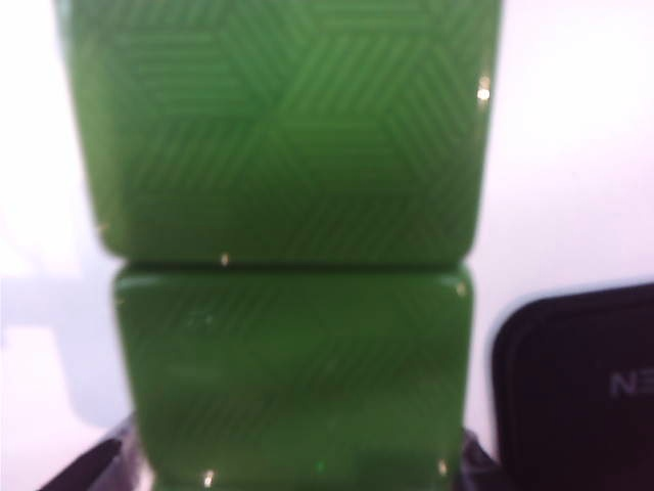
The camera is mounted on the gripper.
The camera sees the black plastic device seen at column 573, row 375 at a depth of 11 cm.
